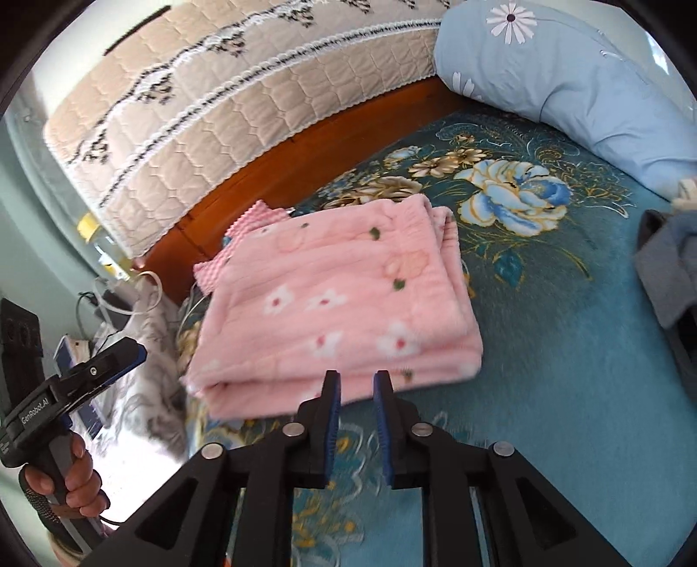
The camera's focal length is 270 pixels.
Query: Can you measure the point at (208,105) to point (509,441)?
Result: 62.0 centimetres
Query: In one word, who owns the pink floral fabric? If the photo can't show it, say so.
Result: Unknown
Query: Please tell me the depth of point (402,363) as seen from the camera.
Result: 19.9 centimetres
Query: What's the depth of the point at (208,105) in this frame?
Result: 32.7 centimetres
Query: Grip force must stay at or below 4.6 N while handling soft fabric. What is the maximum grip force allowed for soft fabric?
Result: The maximum grip force allowed is 4.6 N.
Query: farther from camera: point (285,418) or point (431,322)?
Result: Point (285,418)
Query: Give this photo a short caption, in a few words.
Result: Gripper facing folded fabric on a bed
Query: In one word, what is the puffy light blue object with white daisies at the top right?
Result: Pillow
